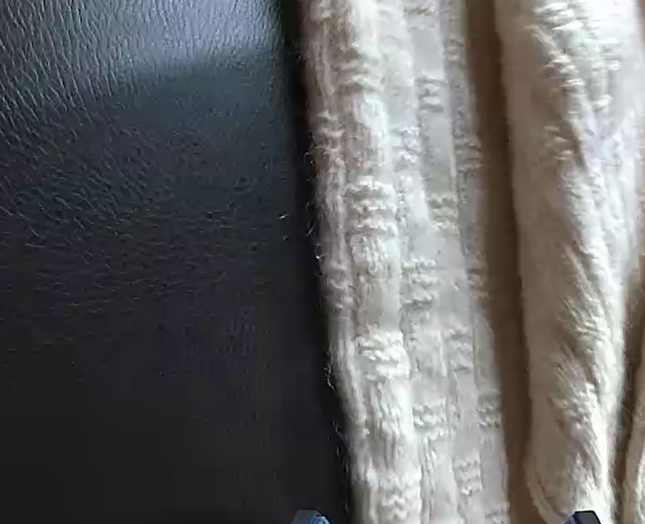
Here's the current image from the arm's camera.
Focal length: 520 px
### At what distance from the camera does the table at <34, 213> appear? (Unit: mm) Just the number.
100

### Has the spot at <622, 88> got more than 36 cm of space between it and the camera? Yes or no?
no

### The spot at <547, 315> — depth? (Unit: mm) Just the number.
148

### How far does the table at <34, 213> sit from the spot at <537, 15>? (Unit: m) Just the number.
0.157

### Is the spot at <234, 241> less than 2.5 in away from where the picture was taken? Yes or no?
no

